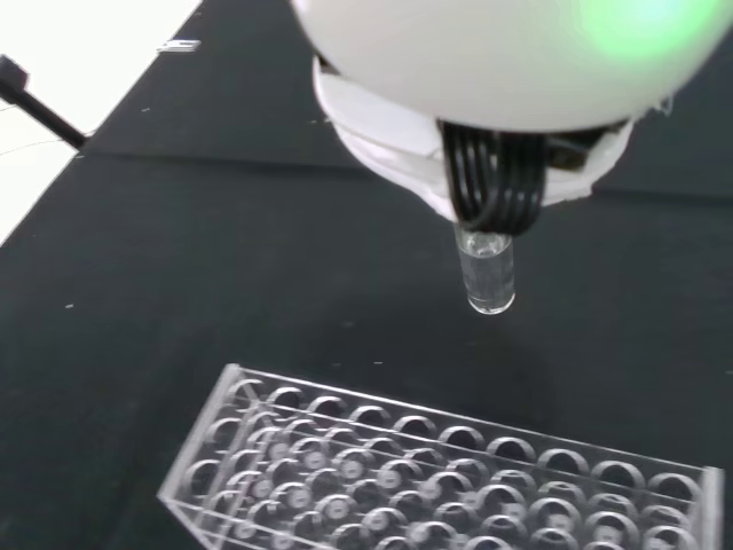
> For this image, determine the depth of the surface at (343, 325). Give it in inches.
About 19.3 in
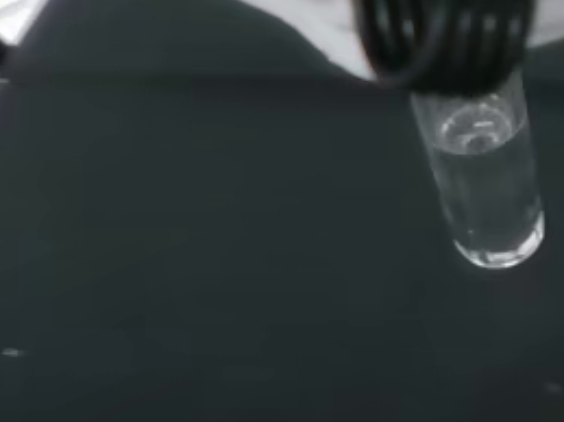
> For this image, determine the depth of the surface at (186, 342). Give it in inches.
About 21.1 in
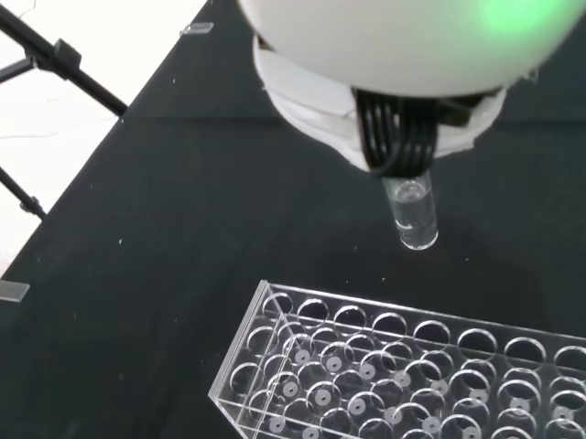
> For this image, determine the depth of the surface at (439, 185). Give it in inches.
About 18.8 in
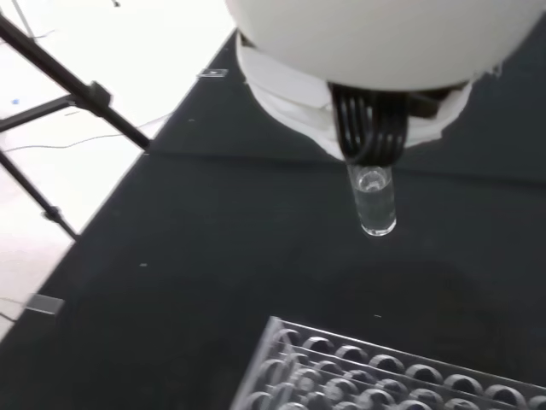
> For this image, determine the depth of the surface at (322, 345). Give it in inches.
About 15.1 in
